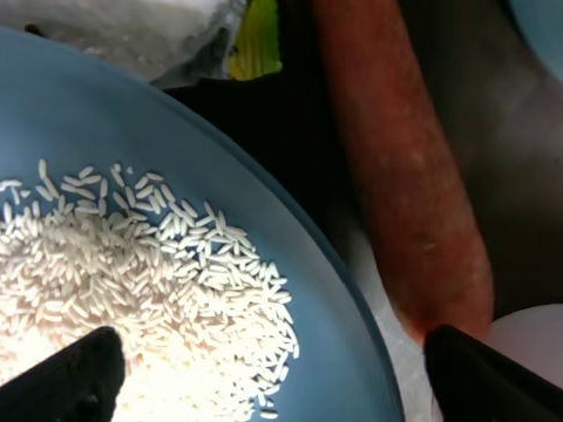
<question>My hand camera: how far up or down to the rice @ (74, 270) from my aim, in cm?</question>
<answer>0.3 cm up</answer>
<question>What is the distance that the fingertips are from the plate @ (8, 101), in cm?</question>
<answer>9.0 cm</answer>
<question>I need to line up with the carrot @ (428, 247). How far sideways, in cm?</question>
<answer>4.0 cm right</answer>
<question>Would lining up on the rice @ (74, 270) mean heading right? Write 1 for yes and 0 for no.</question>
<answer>0</answer>
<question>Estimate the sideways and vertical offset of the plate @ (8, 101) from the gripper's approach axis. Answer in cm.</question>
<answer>6.5 cm left / 5.6 cm up</answer>
